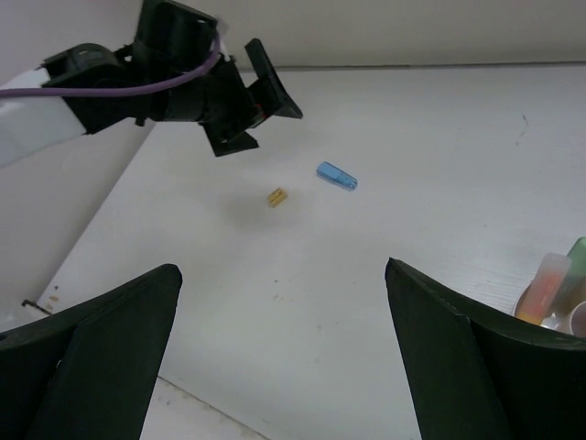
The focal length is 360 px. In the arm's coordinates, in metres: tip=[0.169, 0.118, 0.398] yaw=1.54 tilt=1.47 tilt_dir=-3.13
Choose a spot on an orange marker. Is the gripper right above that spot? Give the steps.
Orange marker: pixel (542, 287)
Going straight down, the gripper lands at: (398, 396)
Error right in the picture ≈ 0.170 m
Error up in the picture ≈ 0.079 m
Picture right, in the arm's axes = (cos(yaw), sin(yaw)) = (cos(1.54), sin(1.54)) = (0.031, 1.000)
Picture up, in the arm's axes = (-sin(yaw), cos(yaw)) = (-1.000, 0.031)
Move = error right × picture right + error up × picture up = 0.170 × (0.031, 1.000) + 0.079 × (-1.000, 0.031) = (-0.074, 0.172) m
Goal = tip + move = (0.169, 0.118) + (-0.074, 0.172) = (0.095, 0.290) m
Length of the move = √((-0.074)² + 0.172²) = 0.187 m
Lined up (within 0.02 m)? 0.187 ≥ 0.02, so no
